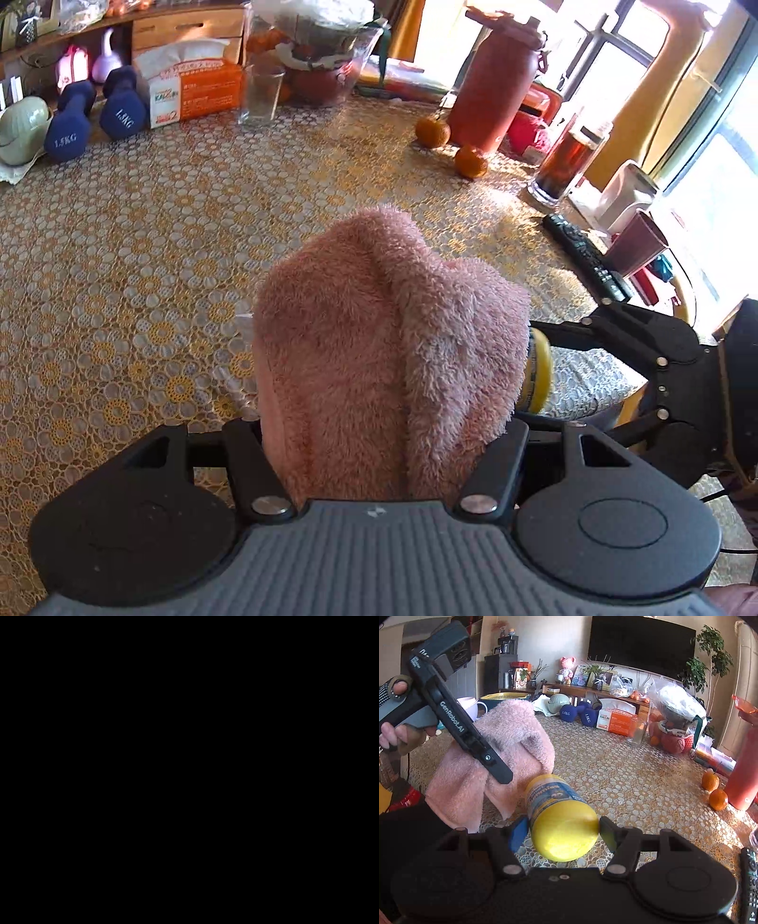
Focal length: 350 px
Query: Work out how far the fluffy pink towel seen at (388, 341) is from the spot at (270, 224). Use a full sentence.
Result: The real-world distance between the fluffy pink towel seen at (388, 341) and the spot at (270, 224) is approximately 9.6in.
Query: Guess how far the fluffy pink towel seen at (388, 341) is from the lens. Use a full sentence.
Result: The depth of the fluffy pink towel seen at (388, 341) is 3.8in.
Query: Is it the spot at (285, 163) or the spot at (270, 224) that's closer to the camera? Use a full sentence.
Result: Comparing the spot at (285, 163) with the spot at (270, 224), the nearer to the camera is the spot at (270, 224).
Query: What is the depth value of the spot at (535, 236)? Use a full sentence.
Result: The spot at (535, 236) is at a depth of 17.0in.
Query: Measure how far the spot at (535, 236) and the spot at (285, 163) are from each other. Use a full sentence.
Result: The 3D distance between the spot at (535, 236) and the spot at (285, 163) comes to 13.0in.
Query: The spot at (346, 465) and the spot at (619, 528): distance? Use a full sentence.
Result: The distance of the spot at (346, 465) from the spot at (619, 528) is about 2.7in.
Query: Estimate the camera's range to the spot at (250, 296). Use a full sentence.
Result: The z-distance from the camera to the spot at (250, 296) is 10.1in.
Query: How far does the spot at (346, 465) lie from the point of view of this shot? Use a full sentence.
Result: The spot at (346, 465) is at a depth of 3.5in.
